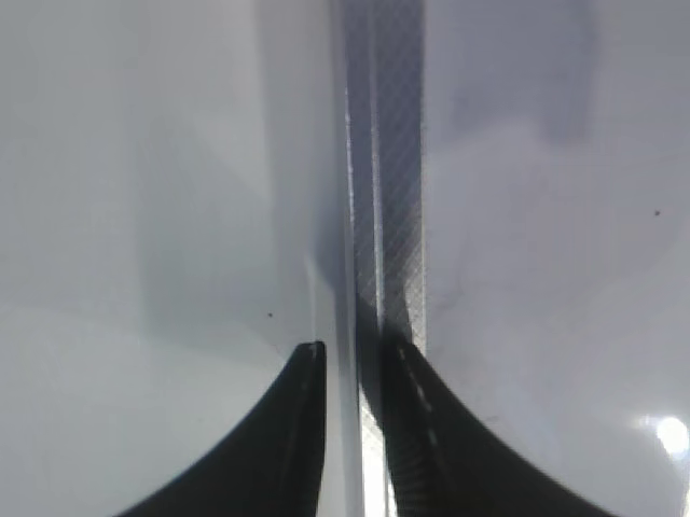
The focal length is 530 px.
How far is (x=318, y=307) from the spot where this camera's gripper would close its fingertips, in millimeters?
20

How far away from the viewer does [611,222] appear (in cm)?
12.3

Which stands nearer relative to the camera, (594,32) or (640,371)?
(594,32)

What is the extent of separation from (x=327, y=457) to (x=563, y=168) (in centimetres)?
8.9

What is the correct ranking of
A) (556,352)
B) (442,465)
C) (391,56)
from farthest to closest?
1. (556,352)
2. (391,56)
3. (442,465)

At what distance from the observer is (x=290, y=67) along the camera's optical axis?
0.374 ft

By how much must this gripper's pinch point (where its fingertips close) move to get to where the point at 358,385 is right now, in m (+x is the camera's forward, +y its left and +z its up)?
(0.003, -0.001, -0.002)

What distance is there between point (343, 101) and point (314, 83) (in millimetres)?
12

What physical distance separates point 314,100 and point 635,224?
0.259ft

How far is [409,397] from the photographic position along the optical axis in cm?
9.1

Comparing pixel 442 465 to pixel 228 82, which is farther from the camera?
pixel 228 82

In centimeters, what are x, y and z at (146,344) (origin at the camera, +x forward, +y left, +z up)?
(12.8, 4.8, -2.5)

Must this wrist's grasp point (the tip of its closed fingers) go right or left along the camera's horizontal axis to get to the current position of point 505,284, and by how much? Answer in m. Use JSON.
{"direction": "right", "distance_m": 0.034}

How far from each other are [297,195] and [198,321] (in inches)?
1.54

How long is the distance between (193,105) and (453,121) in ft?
0.183

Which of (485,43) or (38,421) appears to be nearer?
(485,43)

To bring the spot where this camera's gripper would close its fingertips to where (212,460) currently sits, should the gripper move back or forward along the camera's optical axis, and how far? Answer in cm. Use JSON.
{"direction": "back", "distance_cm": 4.8}

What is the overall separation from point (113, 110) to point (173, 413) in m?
0.074

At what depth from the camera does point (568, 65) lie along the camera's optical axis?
0.369ft

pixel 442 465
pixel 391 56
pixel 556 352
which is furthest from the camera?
pixel 556 352

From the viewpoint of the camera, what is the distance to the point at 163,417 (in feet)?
0.440

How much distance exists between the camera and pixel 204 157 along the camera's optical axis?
118mm

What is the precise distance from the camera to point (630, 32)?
4.40 inches

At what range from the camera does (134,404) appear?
0.132 metres

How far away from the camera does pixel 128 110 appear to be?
114mm

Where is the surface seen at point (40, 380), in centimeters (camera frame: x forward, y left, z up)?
(12.8, 7.3, -3.4)

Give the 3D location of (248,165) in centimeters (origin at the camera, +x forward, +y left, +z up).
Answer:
(11.9, 2.2, 1.7)
